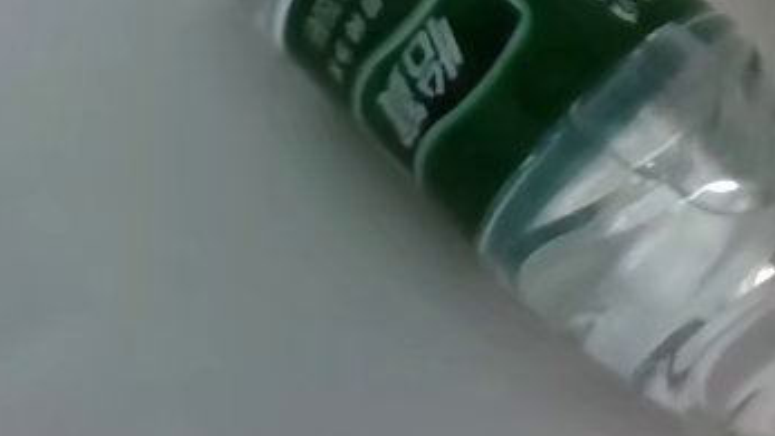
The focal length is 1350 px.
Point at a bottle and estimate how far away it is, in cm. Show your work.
Pixel: (644, 177)
Edge pixels: (535, 307), (762, 60)
Size in pixels = √((762 − 535)² + (307 − 60)²) = 335 px
Physical size ≈ 5.6 cm
Distance from the camera = focal length × physical size ÷ size in pixels = 1350 × 5.6 ÷ 335 = 22.6 cm
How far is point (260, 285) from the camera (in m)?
0.272
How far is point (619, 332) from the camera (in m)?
0.225
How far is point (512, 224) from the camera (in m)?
0.230
